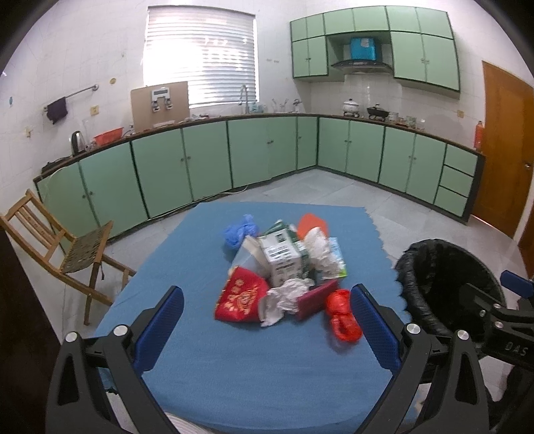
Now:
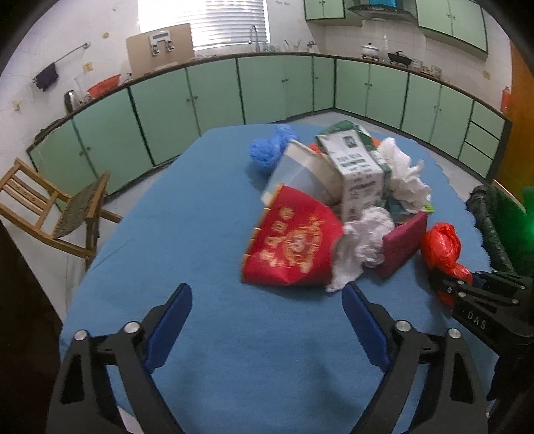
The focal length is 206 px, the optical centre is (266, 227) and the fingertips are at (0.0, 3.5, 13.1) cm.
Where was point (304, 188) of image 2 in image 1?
[251, 268]
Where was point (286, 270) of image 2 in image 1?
[237, 313]
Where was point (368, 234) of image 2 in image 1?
[284, 295]
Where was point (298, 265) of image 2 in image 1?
[244, 310]
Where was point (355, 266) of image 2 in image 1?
[279, 313]
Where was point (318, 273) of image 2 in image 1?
[252, 316]
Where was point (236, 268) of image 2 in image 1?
[211, 311]
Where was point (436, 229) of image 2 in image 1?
[336, 292]
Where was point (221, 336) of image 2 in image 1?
[200, 346]
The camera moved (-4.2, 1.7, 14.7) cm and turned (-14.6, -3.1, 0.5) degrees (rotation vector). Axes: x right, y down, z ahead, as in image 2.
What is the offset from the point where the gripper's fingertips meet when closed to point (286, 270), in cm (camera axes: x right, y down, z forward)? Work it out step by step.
Match in image 1: (237, 313)
Lens distortion: small
With the camera's turn undone = (237, 313) rotated by (14.6, 3.1, -0.5) degrees = (250, 256)
Shift in x = 250 - 286 = -36 px
Pixels from centre = 250 - 266 = -16 px
Depth = (focal length * move right - pixels from centre * move ahead) / shift = (206 * (-4.2) - (-16) * 14.7) / (-36) = (-865.2 - (-235.2)) / (-36) = -630 / (-36) = 17.5 cm
Right of the camera = (x - centre x) * depth / focal length = (286 - 266) * 17.5 / 206 = 1.7 cm
Down from the camera = (y - centre y) * depth / focal length = (270 - 227) * 17.5 / 206 = 3.7 cm
From the fingertips = (right, down, depth) - fingertips = (1.7, 3.7, 17.5) - (0.0, 3.5, 13.1) = (1.7, 0.2, 4.4) cm
Would the fingertips close on that exact spot? no
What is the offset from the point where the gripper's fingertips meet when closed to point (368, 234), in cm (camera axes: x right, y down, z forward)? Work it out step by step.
Match in image 1: (284, 295)
Lens distortion: too large to triangulate
Depth by eye ~ 16.0 cm
Right of the camera ~ 8.7 cm
Down from the camera ~ 0.6 cm
From the fingertips = (right, down, depth) - fingertips = (8.7, 0.6, 16.0) - (0.0, 3.5, 13.1) = (8.7, -2.9, 2.9) cm
Would the fingertips close on that exact spot? no
